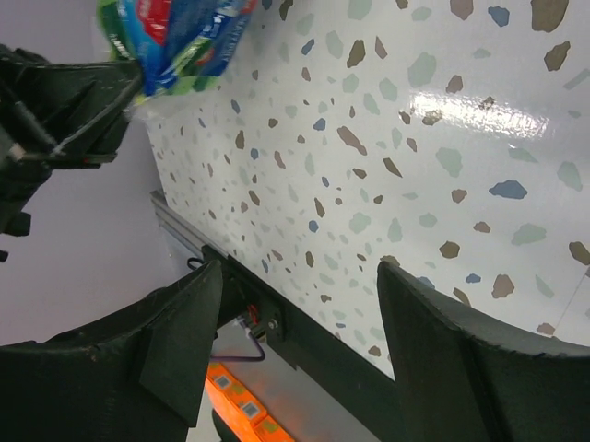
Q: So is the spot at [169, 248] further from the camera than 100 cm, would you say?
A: nope
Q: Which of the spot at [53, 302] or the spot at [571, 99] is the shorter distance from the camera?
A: Closer: the spot at [571, 99]
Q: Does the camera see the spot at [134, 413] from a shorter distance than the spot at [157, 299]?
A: yep
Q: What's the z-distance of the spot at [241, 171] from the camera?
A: Roughly 41.7 cm.
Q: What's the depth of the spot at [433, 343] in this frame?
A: About 8.5 cm.
